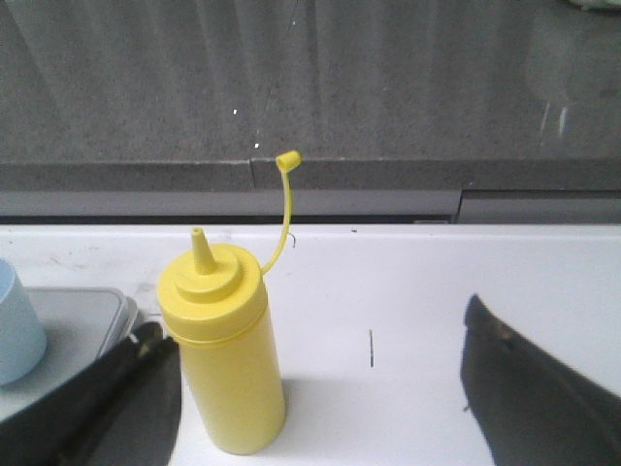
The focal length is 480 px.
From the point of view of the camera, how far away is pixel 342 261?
0.507m

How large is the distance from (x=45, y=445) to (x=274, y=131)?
0.489 meters

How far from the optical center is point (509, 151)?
0.483 m

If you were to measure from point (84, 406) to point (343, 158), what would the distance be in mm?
429

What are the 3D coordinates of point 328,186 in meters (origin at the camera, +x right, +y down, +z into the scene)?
(0.022, -0.038, 0.510)

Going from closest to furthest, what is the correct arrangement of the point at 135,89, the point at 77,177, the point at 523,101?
the point at 77,177 < the point at 523,101 < the point at 135,89

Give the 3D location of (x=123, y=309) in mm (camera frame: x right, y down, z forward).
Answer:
(-162, 77, 422)

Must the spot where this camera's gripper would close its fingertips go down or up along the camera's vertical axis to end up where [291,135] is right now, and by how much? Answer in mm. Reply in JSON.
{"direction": "up", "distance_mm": 128}

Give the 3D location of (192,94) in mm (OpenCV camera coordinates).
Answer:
(-149, -164, 619)

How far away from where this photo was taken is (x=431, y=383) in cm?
39.6

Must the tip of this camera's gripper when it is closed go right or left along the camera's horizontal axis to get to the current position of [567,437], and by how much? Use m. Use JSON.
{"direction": "right", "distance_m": 0.035}

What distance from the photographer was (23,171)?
0.519 m

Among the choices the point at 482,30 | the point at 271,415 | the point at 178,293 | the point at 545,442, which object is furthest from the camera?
the point at 482,30

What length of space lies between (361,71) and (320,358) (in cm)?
40.3

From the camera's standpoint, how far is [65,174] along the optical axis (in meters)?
0.518

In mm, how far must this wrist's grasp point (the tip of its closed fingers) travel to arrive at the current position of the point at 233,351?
170

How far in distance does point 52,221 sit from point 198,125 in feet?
0.698

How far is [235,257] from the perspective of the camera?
10.82 inches

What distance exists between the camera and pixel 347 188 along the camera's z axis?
51.1cm

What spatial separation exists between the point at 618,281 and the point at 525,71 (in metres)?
0.298

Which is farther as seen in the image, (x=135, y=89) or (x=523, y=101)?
(x=135, y=89)

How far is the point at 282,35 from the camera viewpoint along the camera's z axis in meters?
0.774

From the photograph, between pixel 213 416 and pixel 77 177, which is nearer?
pixel 213 416

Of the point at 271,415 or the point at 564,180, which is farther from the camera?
the point at 564,180

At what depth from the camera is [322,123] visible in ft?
1.789

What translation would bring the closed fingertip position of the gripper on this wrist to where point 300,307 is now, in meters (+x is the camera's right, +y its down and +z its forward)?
(-0.010, 0.051, 0.348)

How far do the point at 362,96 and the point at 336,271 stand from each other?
230 mm
